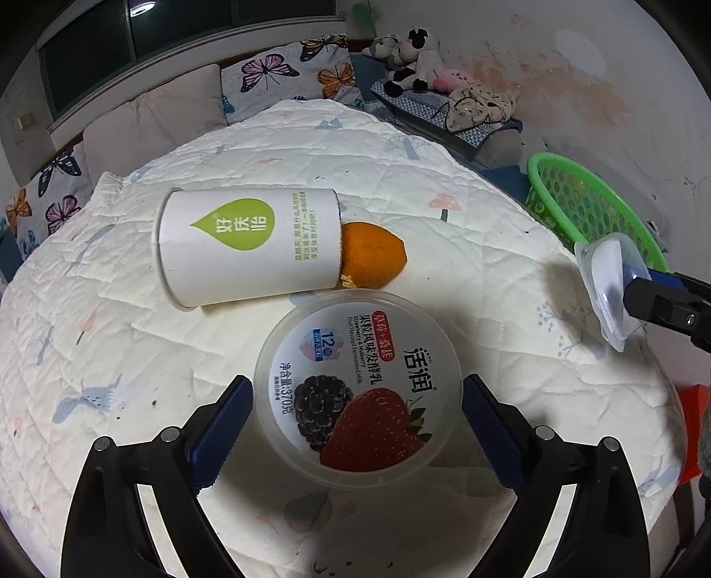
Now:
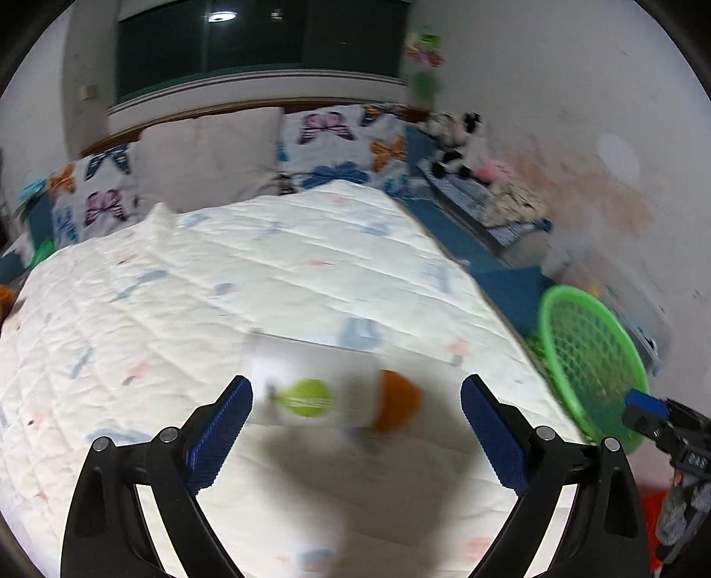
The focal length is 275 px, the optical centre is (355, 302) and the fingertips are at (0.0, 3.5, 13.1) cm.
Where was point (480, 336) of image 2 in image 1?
[467, 192]
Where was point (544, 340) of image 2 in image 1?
[542, 200]
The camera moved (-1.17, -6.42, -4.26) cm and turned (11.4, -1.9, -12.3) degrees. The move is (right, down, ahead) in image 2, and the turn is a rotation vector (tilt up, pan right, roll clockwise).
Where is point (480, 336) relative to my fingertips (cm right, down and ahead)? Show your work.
In image 1: (467, 192)
Lens distortion: too large to triangulate
Depth by eye ≈ 26.3 cm
Right of the camera ≈ 13.0 cm
Down from the camera ≈ 3.5 cm
Offset = (right, down, depth) - fingertips = (13.0, 3.5, 26.3) - (0.0, 3.5, 13.1) = (13.0, 0.0, 13.2) cm
Between the fingers? no
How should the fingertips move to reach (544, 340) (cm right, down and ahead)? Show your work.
In image 1: (542, 200)
Lens distortion: too large to triangulate
Depth by eye ≈ 25.5 cm
Right of the camera ≈ 21.4 cm
Down from the camera ≈ 4.3 cm
Offset = (right, down, depth) - fingertips = (21.4, 4.3, 25.5) - (0.0, 3.5, 13.1) = (21.4, 0.8, 12.4) cm
Between the fingers? no
